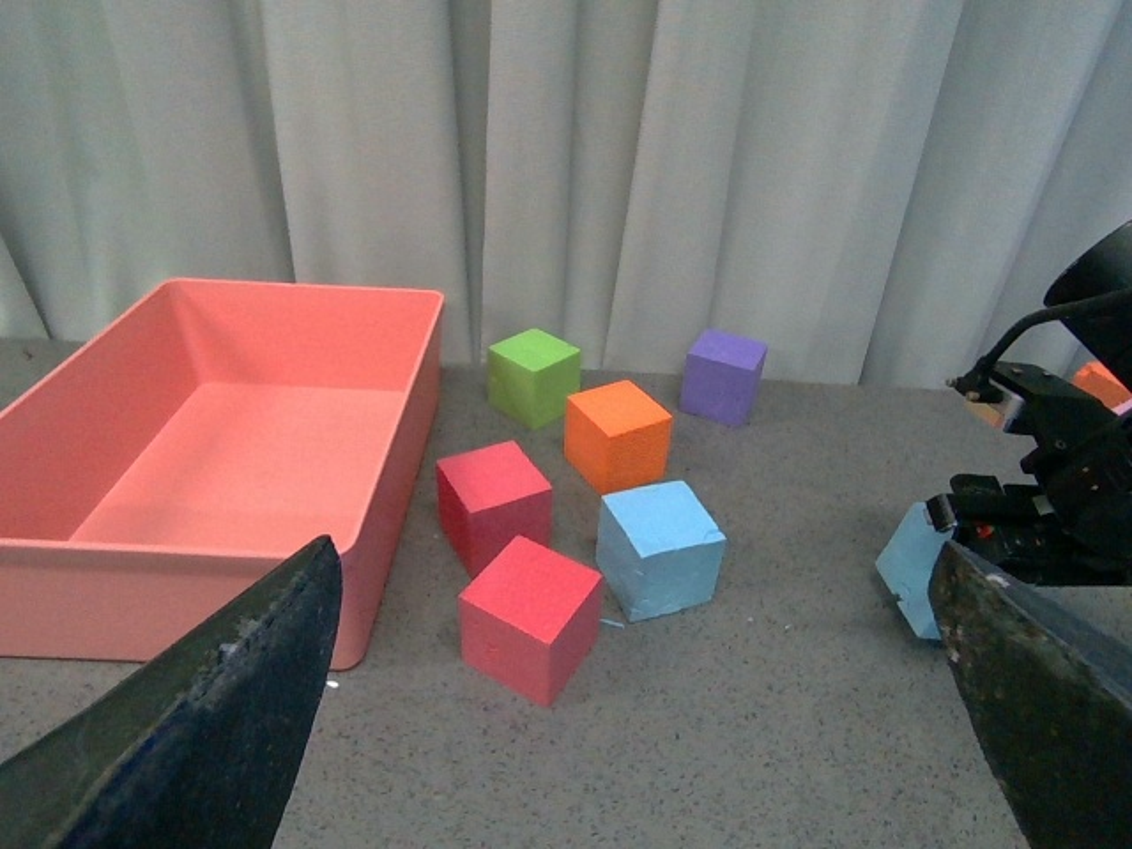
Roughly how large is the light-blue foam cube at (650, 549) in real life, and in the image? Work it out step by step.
True size ≈ 8.6 cm
Edge pixels: (599, 563), (722, 532)
Size in the image = √((722 - 599)² + (563 - 532)²) = 127 px
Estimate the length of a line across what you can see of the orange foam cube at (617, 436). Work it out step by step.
True size ≈ 9.1 cm
Edge pixels: (564, 450), (670, 423)
Size in the image = √((670 - 564)² + (450 - 423)²) = 109 px
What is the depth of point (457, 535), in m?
0.479
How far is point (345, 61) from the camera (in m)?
0.577
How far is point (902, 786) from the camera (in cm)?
36.9
